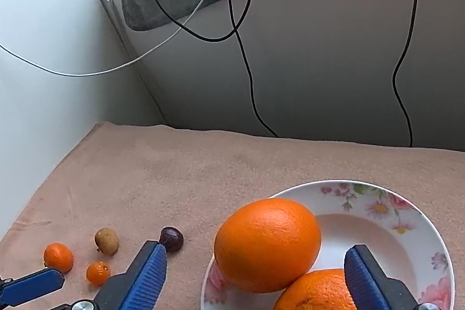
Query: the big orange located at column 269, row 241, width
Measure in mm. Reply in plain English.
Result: It measures about 71 millimeters.
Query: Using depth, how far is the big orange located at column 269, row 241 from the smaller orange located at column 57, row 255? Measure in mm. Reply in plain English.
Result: Close to 263 millimeters.
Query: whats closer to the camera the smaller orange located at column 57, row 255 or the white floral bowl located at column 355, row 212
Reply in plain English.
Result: The white floral bowl is the nearer one.
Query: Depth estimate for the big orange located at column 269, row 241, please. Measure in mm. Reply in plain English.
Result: The big orange located at column 269, row 241 sits about 183 millimeters away.
